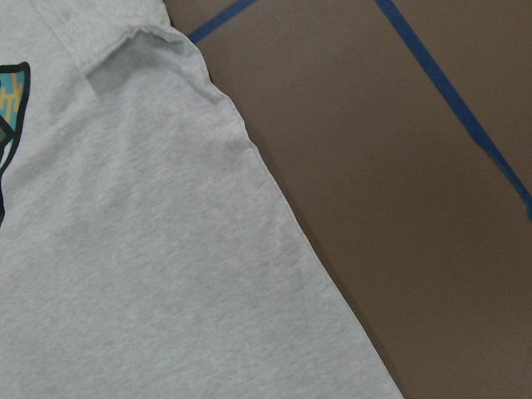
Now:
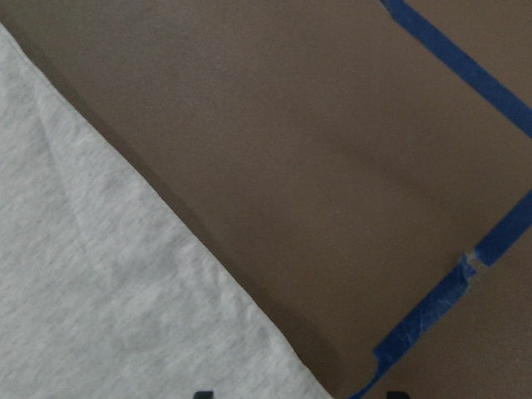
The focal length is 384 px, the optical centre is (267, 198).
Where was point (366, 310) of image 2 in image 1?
out of view
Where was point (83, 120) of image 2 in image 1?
[317, 258]
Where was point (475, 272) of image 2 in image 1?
out of view
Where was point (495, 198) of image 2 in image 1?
out of view
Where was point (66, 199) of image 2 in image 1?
[301, 310]
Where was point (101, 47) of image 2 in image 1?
[334, 208]
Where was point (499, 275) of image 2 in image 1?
out of view
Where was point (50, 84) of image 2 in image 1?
[299, 229]
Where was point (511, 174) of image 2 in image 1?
out of view
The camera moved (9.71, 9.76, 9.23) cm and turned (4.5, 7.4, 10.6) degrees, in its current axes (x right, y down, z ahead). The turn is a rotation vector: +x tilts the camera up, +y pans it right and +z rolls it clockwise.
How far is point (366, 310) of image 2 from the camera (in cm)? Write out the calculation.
Same point in image 1: out of view, so can't triangulate
Depth by eye ~ 16.1 cm
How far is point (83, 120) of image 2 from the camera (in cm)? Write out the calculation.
Same point in image 1: (317, 258)
Lens distortion: small
Corrected for the turn = (317, 258) rotated by (-4.5, -7.4, -10.6) degrees = (281, 283)
Disparity in x = 281 - 83 = 198 px
Pixels from centre = 281 - 267 = 14 px
Depth = (focal length * move right - pixels from centre * move ahead) / disparity = (384 * 9.71 - 14 * 9.23) / 198 = (3728.64 - 129.22) / 198 = 3599.42 / 198 = 18.2 cm
